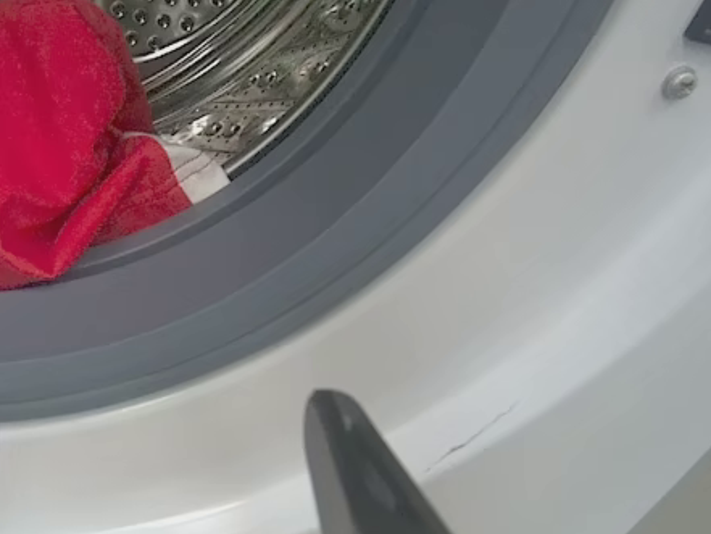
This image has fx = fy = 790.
The 3D distance between point x=226, y=365 and point x=542, y=196 comes to 11.3 cm.
The 3D distance between point x=502, y=49 and point x=97, y=329 comes to 14.5 cm.
The 3D distance between point x=54, y=352 and point x=455, y=71 comes to 14.7 cm.
